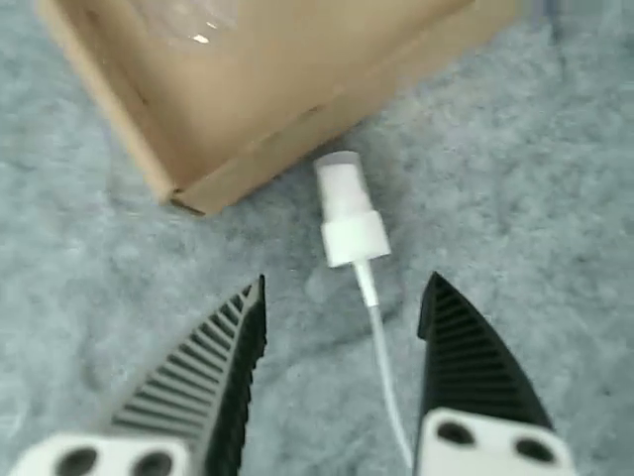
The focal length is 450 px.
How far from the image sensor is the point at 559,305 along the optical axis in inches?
7.33

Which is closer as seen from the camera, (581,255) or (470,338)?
(470,338)

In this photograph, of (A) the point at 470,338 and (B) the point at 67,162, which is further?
(B) the point at 67,162

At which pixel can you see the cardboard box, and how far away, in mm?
(248,109), 199 mm

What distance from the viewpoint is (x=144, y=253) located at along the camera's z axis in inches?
7.36

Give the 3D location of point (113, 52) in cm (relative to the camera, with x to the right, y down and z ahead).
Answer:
(-8.8, -8.3, 19.6)

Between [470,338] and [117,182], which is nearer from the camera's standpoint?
[470,338]

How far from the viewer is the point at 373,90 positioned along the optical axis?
17.8 cm

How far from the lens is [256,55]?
7.85 inches

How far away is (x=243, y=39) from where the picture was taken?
200 mm

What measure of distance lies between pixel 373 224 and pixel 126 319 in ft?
0.358

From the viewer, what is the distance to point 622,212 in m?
0.187

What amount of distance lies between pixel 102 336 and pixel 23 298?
0.122 ft

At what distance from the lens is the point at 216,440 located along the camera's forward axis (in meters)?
0.080

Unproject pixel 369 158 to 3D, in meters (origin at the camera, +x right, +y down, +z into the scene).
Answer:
(0.023, -0.036, 0.193)

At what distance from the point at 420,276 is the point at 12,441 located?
18.4 cm

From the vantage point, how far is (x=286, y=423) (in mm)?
180

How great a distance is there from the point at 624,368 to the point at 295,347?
5.34 inches
